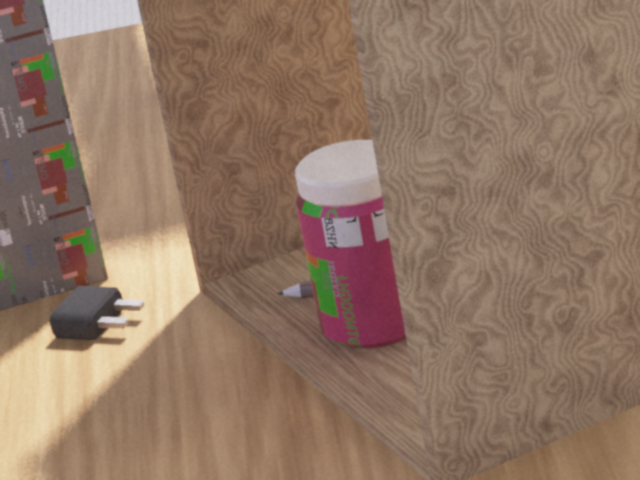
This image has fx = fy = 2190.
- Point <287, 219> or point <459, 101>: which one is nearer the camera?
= point <459, 101>
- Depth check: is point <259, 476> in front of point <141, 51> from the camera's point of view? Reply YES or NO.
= YES
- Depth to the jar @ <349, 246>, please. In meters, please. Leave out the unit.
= 1.21
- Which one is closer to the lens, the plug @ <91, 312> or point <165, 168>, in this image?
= plug @ <91, 312>
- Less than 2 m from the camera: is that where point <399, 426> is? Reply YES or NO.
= YES
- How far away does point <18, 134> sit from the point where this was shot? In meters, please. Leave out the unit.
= 1.35
